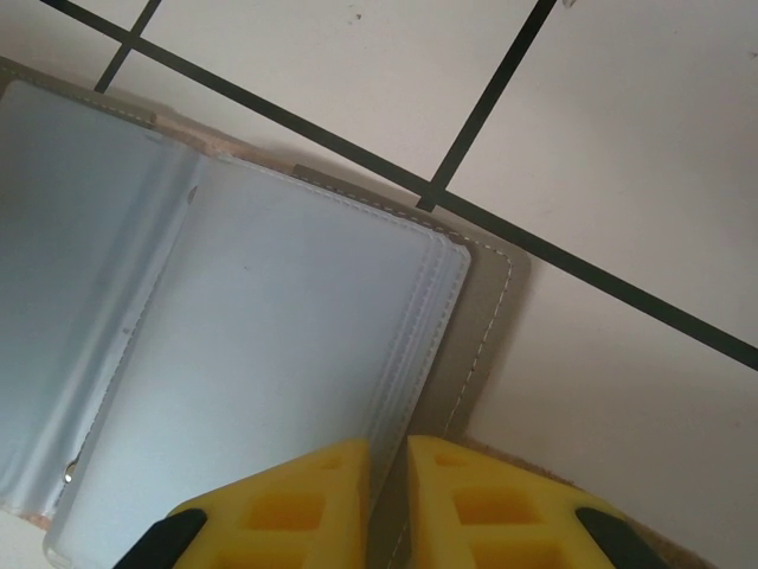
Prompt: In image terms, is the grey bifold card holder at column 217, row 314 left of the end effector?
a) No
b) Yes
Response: b) Yes

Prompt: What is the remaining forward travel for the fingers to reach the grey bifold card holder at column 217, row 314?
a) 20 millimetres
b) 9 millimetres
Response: a) 20 millimetres

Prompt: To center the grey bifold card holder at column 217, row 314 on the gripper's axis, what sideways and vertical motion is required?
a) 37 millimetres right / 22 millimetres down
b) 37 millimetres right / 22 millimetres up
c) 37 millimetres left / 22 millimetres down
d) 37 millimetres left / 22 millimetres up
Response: d) 37 millimetres left / 22 millimetres up

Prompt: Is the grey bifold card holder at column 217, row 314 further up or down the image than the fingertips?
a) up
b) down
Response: a) up

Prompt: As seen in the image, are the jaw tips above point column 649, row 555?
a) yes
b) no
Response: a) yes

